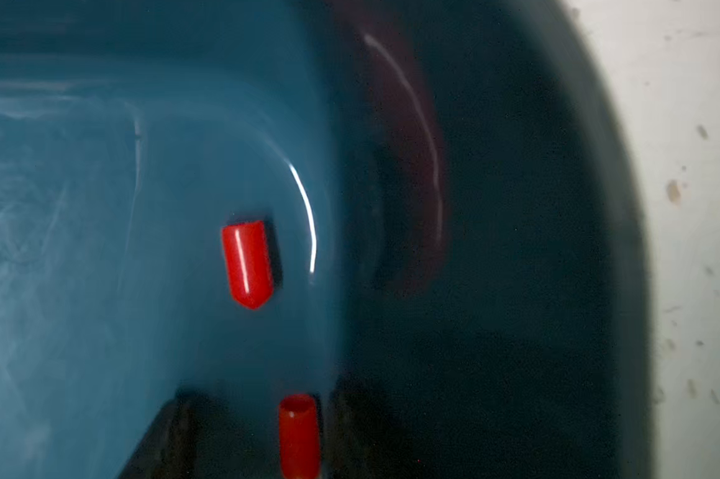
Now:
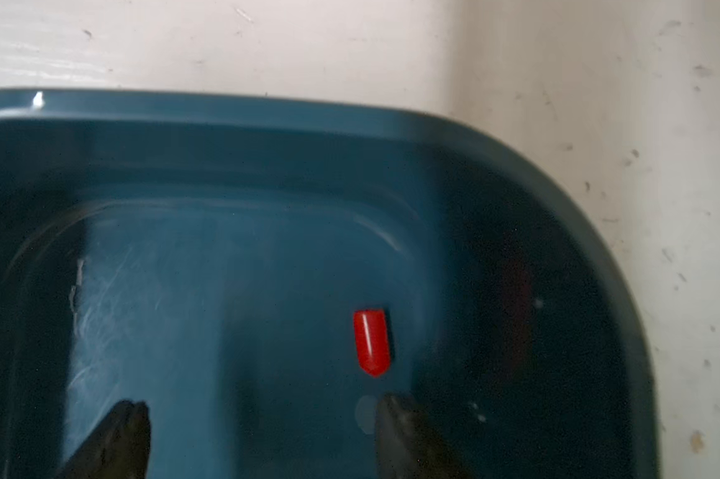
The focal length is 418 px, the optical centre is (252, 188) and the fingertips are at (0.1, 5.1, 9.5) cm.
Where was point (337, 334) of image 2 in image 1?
[207, 263]
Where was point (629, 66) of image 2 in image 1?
out of view
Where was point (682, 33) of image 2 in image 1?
out of view
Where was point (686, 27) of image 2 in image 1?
out of view
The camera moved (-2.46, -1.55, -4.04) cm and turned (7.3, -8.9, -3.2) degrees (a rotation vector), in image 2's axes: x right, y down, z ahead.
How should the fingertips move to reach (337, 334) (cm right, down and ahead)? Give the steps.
Match in image 1: (207, 263)
Lens distortion: small
Without the rotation = (207, 263) rotated by (-7.3, 8.9, 3.2) degrees = (266, 318)
Disparity in x = 266 - 337 = -71 px
Pixels from centre = 266 - 252 = 14 px
Depth = (focal length × move right - pixels from centre × move ahead) / disparity = (418 × (-2.46) - 14 × (-4.04)) / (-71) = (-1028.28 - (-56.56)) / (-71) = -971.72 / (-71) = 13.7 cm
Right of the camera ≈ 2.8 cm
Down from the camera ≈ 4.5 cm
Offset = (right, down, depth) - fingertips = (2.8, 4.5, 13.7) - (0.1, 5.1, 9.5) = (2.7, -0.6, 4.2) cm
Is that point where the fingertips would close? no
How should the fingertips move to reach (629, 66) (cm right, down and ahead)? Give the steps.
Match in image 1: out of view, so can't triangulate
Estimated depth ≈ 15.0 cm
Right of the camera ≈ 13.6 cm
Down from the camera ≈ -4.1 cm
Offset = (right, down, depth) - fingertips = (13.6, -4.1, 15.0) - (0.1, 5.1, 9.5) = (13.5, -9.2, 5.5) cm
Is that point where the fingertips would close? no
